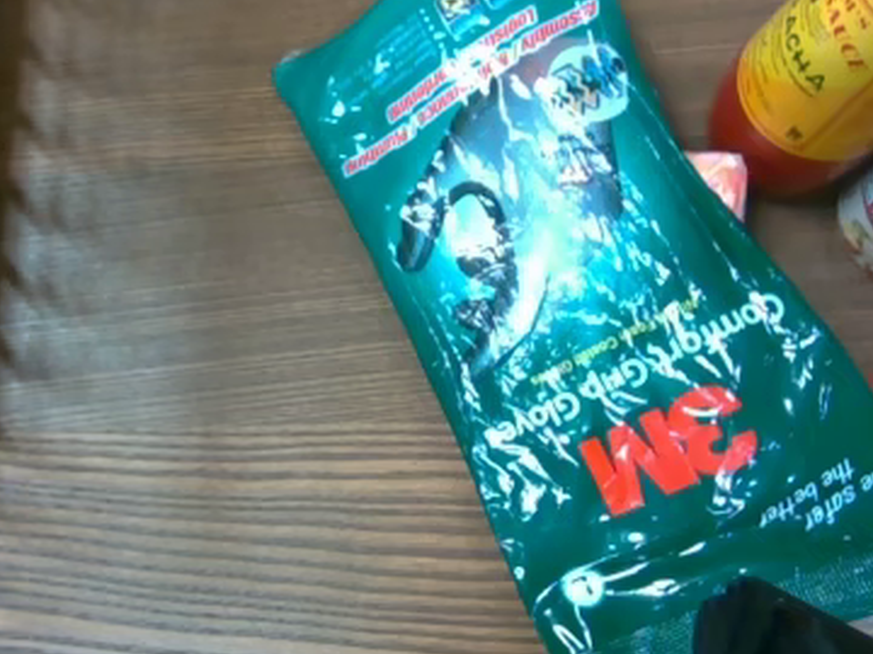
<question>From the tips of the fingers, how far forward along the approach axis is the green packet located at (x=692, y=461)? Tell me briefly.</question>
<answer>6.1 inches ahead.</answer>
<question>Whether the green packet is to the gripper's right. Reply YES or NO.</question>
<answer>YES</answer>
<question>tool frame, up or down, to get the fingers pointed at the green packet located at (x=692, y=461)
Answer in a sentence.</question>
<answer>It's down in the gripper's frame.</answer>
